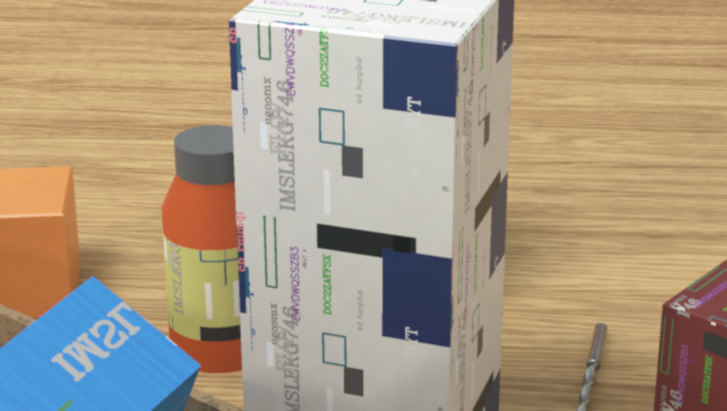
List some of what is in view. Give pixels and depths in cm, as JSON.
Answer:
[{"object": "bottle", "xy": [203, 250], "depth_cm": 65.1}]

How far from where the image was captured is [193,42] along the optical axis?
40.86 inches

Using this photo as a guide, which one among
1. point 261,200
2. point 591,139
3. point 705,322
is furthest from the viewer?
point 591,139

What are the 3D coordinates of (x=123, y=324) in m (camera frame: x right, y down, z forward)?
(-0.064, 0.032, 0.444)

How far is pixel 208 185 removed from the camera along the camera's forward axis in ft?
2.122

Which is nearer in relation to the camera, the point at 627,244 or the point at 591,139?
the point at 627,244

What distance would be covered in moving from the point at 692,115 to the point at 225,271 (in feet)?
1.211

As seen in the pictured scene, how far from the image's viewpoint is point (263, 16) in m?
0.507

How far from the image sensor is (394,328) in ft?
1.743

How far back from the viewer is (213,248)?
0.651 m

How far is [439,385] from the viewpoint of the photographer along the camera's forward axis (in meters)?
0.535

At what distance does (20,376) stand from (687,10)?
752mm

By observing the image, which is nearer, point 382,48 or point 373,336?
point 382,48

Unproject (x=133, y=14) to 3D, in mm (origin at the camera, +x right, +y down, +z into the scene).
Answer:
(-151, -125, 1087)

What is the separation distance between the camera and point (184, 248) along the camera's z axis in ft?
2.146

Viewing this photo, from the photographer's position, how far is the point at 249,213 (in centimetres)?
53.2

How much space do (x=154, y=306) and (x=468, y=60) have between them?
0.894 ft

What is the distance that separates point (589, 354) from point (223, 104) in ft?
1.102
